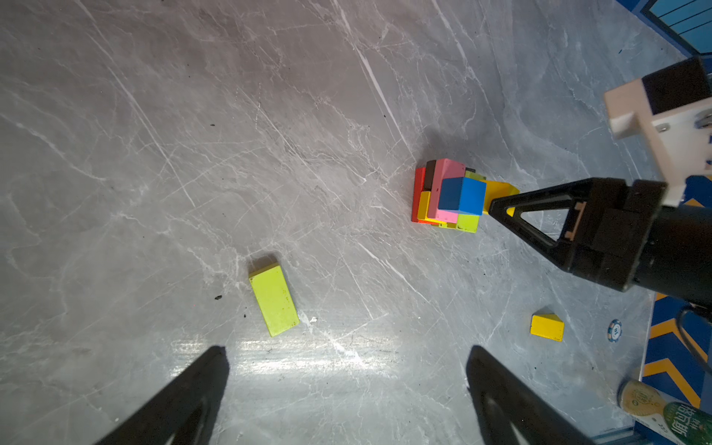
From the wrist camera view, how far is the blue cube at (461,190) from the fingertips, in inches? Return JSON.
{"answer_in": 7.5}

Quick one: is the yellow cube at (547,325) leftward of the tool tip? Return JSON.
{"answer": false}

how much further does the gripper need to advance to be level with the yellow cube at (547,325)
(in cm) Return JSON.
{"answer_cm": 20.5}

